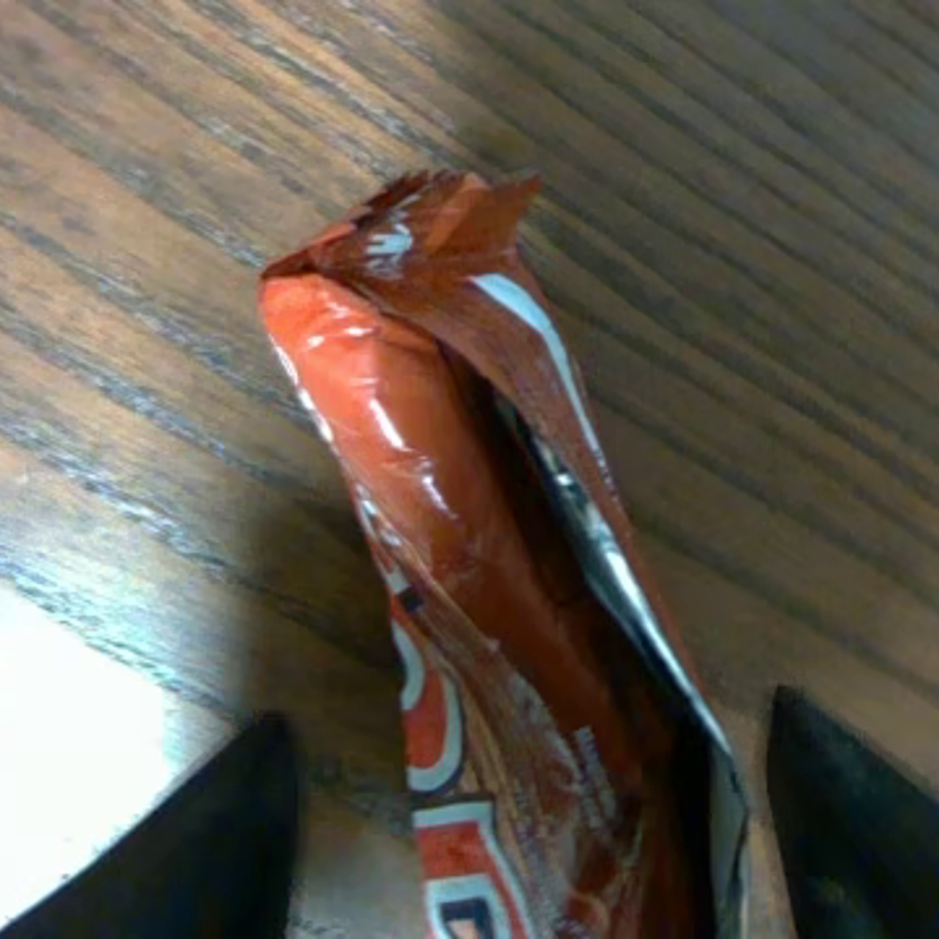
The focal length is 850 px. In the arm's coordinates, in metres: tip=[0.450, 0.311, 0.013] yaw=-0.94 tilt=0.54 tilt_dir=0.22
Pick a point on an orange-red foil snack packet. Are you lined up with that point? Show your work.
Orange-red foil snack packet: at (572, 770)
Spot straight below the gripper: (507, 776)
Gap right in the image ≈ 0.001 m
Gap up in the image ≈ 0.007 m
Image right, in the arm's axes = (cos(yaw), sin(yaw)) = (cos(-0.94), sin(-0.94)) = (0.590, -0.808)
Image up, in the arm's axes = (-sin(yaw), cos(yaw)) = (0.808, 0.590)
Move = gap right · image right + gap up · image up = 0.001 · (0.590, -0.808) + 0.007 · (0.808, 0.590) = (0.006, 0.003) m
Target = tip + move = (0.450, 0.311) + (0.006, 0.003) = (0.456, 0.314) m
Length of the move = √(0.006² + 0.003²) = 0.007 m
Lined up (within 0.02 m)? 0.007 < 0.02, so yes
